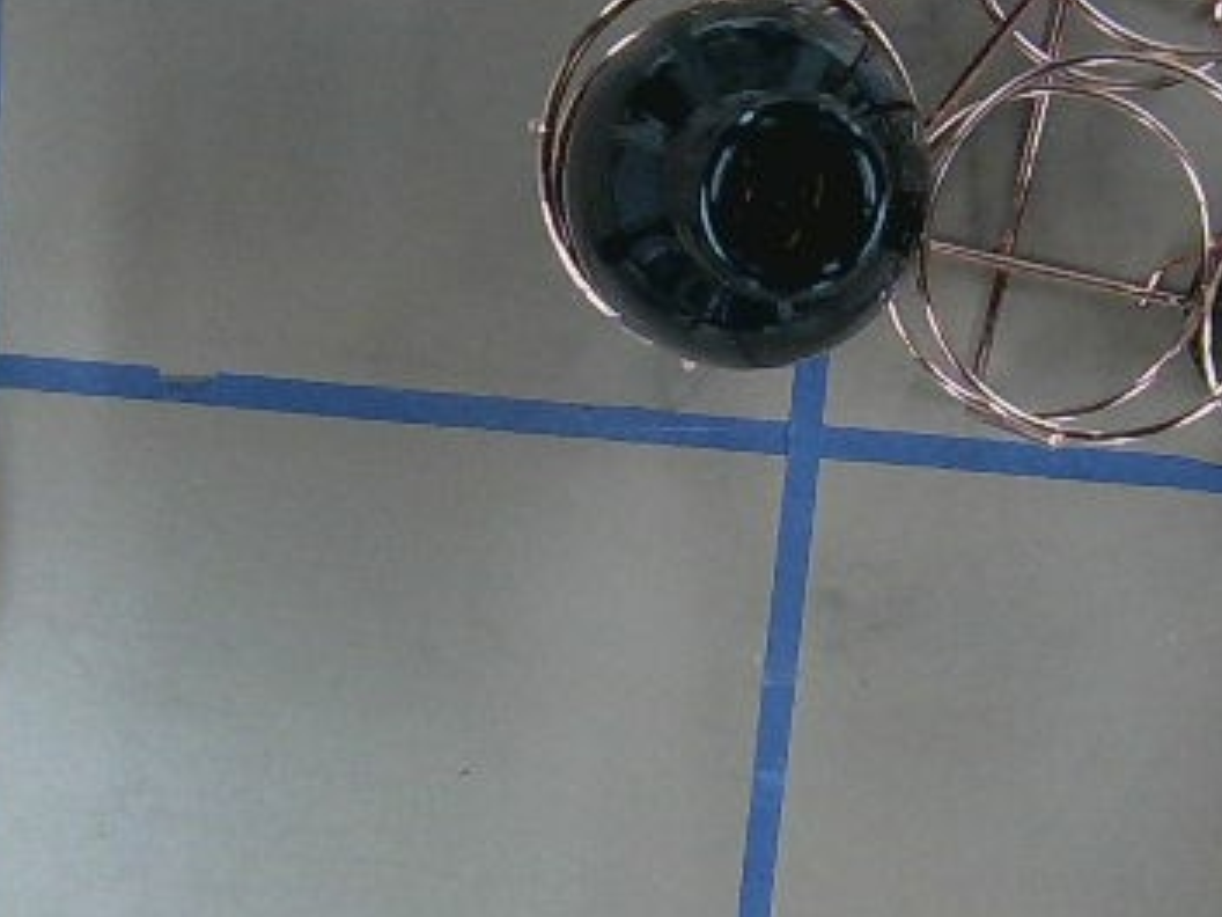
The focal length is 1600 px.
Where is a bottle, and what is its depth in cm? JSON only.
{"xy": [744, 154], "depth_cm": 21.0}
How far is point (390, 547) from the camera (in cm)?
47.3
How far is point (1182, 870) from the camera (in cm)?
49.3
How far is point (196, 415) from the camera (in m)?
0.467
